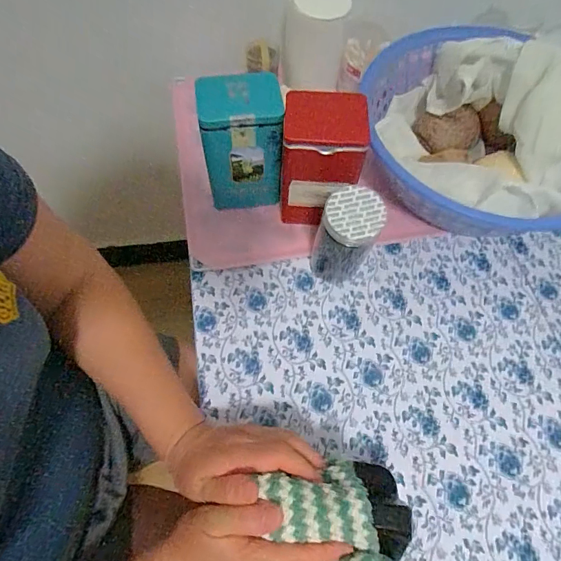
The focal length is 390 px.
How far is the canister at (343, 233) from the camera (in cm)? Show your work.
Opposite edges: (362, 185), (333, 281)
Actual span ≈ 10.5 cm
Apparent span = √((362 − 333)² + (281 − 185)²) = 100 px
Depth = focal length × actual span / apparent span = 390 × 10.5 / 100 = 41.0 cm
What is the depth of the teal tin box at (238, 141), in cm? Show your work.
Opposite edges: (237, 74), (249, 208)
Actual span ≈ 15.3 cm
Apparent span = √((249 − 237)² + (208 − 74)²) = 135 px
Depth = focal length × actual span / apparent span = 390 × 15.3 / 135 = 44.2 cm
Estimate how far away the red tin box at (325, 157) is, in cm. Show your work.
Opposite edges: (324, 91), (316, 225)
Actual span ≈ 15.0 cm
Apparent span = √((324 − 316)² + (225 − 91)²) = 134 px
Depth = focal length × actual span / apparent span = 390 × 15.0 / 134 = 43.7 cm
